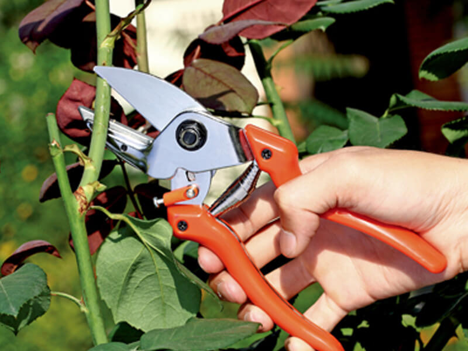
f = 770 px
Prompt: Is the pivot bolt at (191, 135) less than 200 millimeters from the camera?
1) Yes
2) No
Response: 2

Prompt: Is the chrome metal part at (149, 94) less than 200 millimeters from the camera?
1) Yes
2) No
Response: 2

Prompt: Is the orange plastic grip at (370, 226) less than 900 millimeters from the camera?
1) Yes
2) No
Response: 1

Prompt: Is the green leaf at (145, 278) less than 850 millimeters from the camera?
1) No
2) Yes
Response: 2

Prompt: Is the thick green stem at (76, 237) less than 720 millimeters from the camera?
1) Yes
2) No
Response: 1

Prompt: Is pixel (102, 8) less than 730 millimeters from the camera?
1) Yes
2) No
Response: 1

